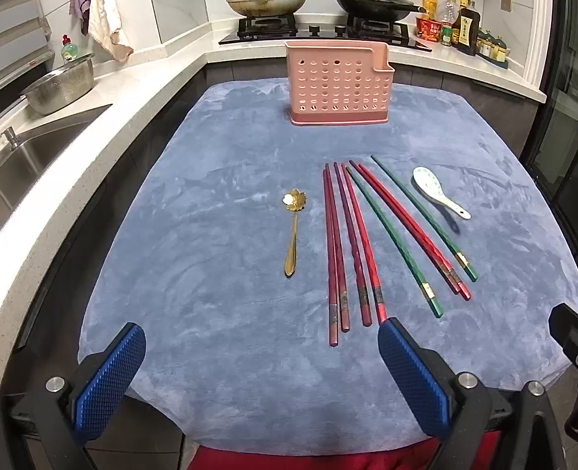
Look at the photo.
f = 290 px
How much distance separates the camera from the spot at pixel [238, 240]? About 12.6 inches.
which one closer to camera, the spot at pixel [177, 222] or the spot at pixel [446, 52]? The spot at pixel [177, 222].
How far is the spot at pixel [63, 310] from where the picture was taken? About 11.1 inches.
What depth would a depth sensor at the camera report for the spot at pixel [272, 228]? About 13.0 inches.
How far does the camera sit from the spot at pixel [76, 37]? About 24.0 inches.
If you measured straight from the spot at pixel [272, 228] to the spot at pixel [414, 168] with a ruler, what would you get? About 8.8 inches.
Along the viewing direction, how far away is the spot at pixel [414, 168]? About 14.7 inches.
